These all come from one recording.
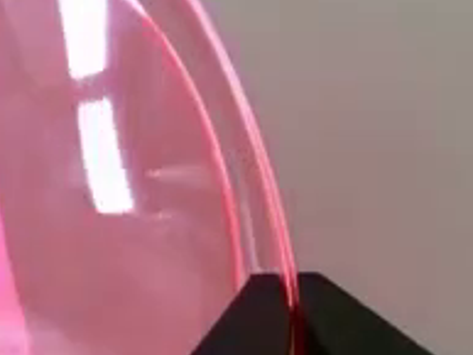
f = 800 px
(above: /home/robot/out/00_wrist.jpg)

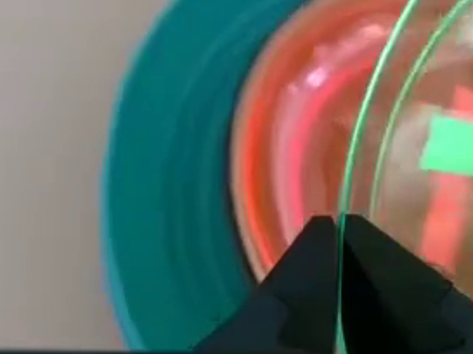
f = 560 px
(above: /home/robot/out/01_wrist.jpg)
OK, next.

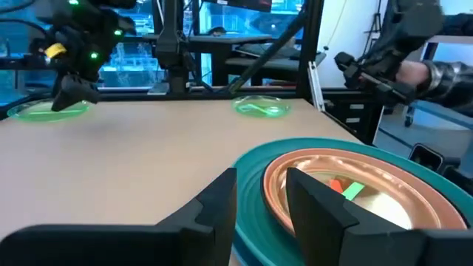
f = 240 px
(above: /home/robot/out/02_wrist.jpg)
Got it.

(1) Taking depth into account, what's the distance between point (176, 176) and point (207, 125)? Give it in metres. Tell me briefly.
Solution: It's about 0.194 m.
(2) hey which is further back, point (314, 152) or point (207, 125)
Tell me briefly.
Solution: Probably point (207, 125).
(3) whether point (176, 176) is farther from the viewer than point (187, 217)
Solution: Yes.
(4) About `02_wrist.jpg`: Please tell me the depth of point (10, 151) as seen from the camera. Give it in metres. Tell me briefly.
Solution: Its depth is about 0.389 m.
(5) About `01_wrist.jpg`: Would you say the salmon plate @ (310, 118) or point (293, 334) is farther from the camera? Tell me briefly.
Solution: It's the salmon plate @ (310, 118).
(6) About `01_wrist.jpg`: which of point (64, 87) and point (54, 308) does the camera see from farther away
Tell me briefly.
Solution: Point (64, 87).
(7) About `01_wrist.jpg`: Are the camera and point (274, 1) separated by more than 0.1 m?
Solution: Yes.
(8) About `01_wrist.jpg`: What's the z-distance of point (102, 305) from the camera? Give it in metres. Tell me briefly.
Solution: Roughly 0.209 m from the viewpoint.
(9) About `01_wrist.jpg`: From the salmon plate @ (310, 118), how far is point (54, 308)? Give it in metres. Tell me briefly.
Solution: My estimate is 0.114 m.
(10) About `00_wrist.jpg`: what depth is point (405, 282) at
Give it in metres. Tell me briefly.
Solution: Roughly 0.187 m from the viewpoint.
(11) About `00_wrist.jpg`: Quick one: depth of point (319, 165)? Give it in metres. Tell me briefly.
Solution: About 0.198 m.
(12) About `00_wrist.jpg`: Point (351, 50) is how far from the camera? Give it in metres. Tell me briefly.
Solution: Maybe 0.198 m.
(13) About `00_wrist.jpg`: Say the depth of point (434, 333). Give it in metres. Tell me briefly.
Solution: Around 0.183 m.
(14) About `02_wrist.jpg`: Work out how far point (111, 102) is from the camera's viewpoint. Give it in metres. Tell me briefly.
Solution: About 0.638 m from the camera.
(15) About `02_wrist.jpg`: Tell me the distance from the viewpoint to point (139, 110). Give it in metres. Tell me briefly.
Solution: Estimated at 0.579 m.
